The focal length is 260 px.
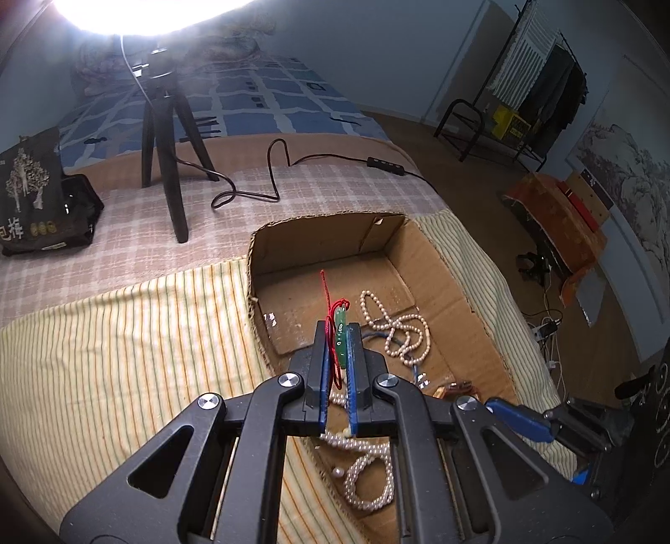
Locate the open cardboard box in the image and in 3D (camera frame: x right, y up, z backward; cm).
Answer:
(423,268), at (9.0, -0.5, -25.4)

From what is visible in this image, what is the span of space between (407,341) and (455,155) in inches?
68.98

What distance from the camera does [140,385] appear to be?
0.15 m

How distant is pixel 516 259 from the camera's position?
3.409 ft

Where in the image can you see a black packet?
(29, 193)

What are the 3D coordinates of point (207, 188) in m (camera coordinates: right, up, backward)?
(-0.168, 0.100, -0.300)

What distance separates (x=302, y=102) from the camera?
23.70 inches

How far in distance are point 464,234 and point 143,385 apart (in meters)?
0.45

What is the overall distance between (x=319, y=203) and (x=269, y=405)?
293mm

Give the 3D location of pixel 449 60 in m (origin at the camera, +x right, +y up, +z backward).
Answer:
(0.847, 1.520, -1.339)

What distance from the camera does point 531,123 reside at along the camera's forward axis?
1.52m

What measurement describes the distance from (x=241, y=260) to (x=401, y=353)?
0.589 ft

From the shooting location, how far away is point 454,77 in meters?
1.48

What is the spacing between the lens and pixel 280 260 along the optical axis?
23.3 centimetres

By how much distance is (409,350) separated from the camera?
234 mm

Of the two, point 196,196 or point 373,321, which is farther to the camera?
point 196,196

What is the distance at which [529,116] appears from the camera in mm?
1479

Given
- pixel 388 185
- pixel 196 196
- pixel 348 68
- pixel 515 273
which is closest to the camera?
pixel 196 196

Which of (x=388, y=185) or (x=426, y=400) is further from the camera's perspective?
(x=388, y=185)

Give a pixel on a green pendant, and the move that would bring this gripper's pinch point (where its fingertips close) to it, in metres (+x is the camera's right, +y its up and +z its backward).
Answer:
(340,335), offset (0.003, 0.002, 0.014)
